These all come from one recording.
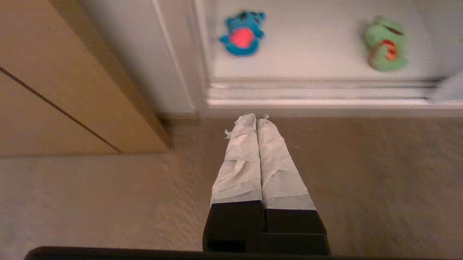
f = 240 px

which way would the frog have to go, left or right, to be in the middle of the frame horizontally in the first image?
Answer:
left
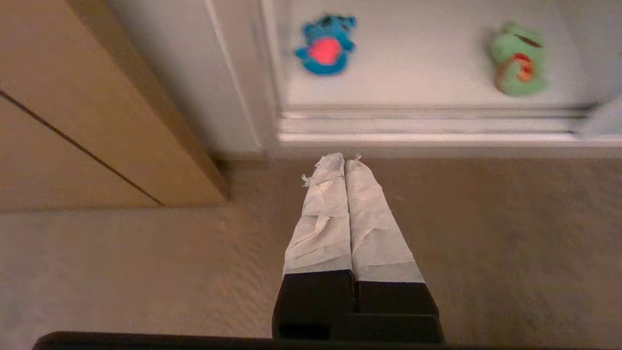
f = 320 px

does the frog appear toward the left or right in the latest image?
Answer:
right
